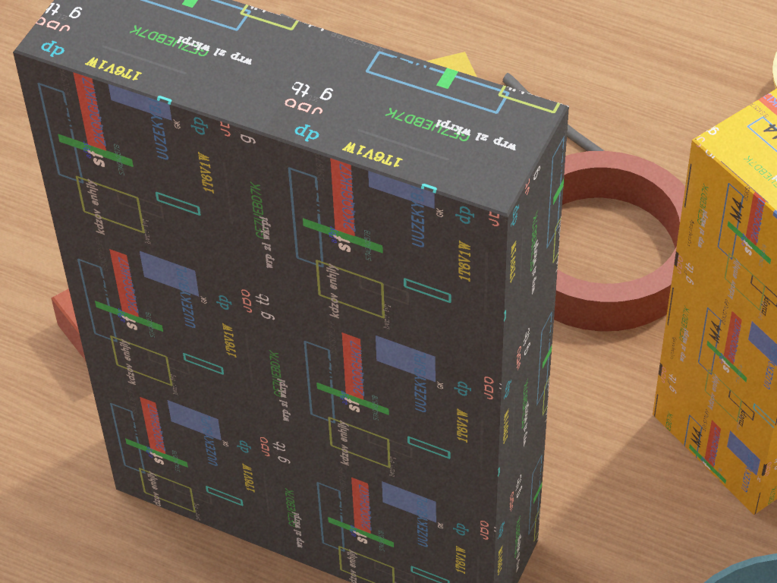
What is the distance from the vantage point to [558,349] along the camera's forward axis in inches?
39.44

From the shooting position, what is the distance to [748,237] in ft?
2.697

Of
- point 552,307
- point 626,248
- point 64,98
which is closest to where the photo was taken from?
point 64,98

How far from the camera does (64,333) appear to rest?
1.012 meters

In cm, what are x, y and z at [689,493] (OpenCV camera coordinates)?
(14.1, 9.4, 94.9)

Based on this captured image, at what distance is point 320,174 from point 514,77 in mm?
432

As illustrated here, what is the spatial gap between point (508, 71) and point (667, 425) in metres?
0.248

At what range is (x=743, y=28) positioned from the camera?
1.135m

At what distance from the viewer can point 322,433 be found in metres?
0.834

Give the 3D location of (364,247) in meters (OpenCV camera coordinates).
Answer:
(-0.009, -0.016, 0.723)

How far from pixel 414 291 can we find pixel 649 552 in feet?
0.846

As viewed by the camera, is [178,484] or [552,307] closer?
[552,307]

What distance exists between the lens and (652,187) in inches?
40.88

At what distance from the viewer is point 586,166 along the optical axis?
1043 mm

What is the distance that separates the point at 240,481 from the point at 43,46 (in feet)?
0.813

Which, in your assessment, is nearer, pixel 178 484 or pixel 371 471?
pixel 371 471

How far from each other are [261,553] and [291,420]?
0.393 feet

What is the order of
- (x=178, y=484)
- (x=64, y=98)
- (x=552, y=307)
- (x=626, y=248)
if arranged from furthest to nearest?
1. (x=626, y=248)
2. (x=178, y=484)
3. (x=552, y=307)
4. (x=64, y=98)

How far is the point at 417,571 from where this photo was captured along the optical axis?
88.7cm

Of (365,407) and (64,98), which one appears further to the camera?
(365,407)

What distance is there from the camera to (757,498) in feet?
3.046

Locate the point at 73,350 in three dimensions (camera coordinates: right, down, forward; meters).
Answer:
(-0.156, 0.029, 1.008)

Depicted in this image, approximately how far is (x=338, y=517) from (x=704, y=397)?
6.98 inches
